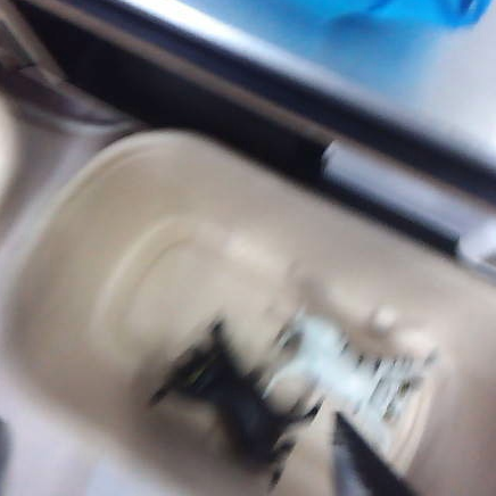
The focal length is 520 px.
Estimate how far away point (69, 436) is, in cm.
21.6
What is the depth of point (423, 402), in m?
0.21
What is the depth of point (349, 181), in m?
0.19
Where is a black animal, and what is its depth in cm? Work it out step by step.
Position in the image: (209, 377)
Opposite edges: (184, 361), (285, 430)
Span in pixels = √((285 − 184)² + (430 − 361)²) = 122 px
Actual span ≈ 4.8 cm
Distance from the camera = focal length × actual span ÷ span in pixels = 520 × 4.8 ÷ 122 = 20.5 cm
